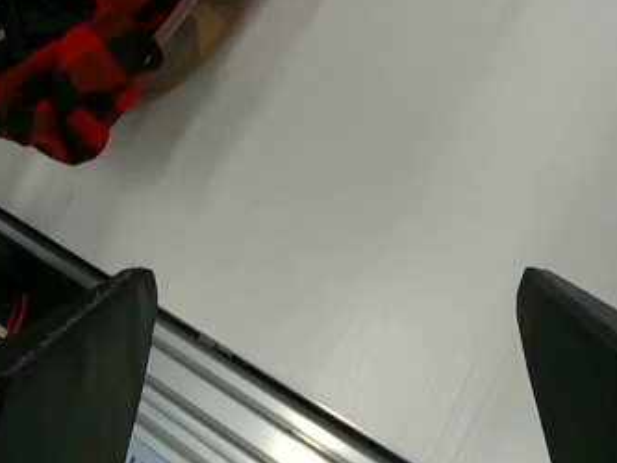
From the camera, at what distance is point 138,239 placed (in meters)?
0.663

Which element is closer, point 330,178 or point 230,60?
point 330,178

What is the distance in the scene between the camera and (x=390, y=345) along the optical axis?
21.57 inches

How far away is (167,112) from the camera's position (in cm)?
68.2

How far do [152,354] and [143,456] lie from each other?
82mm

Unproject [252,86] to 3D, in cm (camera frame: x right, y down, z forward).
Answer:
(-5.0, -13.1, 64.9)

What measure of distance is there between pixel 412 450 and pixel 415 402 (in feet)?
0.109

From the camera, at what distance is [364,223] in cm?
57.7

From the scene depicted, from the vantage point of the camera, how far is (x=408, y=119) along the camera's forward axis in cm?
58.0

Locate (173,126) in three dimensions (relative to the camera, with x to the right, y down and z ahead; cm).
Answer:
(-12.5, -9.8, 67.6)

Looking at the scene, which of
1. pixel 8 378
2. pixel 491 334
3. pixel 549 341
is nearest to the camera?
pixel 8 378

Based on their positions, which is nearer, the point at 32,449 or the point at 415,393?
the point at 32,449

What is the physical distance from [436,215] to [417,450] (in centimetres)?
17.1

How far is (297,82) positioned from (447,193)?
173 millimetres

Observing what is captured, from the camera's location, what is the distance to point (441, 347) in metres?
0.532

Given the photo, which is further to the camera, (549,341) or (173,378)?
(173,378)

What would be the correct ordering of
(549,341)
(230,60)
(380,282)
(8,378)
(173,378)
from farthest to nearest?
(230,60) → (173,378) → (380,282) → (549,341) → (8,378)

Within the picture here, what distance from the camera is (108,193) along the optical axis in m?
0.690

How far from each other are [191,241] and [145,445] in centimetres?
17.1

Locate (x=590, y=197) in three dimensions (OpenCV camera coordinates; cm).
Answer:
(20.2, -2.5, 51.0)

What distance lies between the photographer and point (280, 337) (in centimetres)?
58.5

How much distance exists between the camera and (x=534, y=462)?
0.490 metres

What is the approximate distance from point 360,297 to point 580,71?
24.0cm
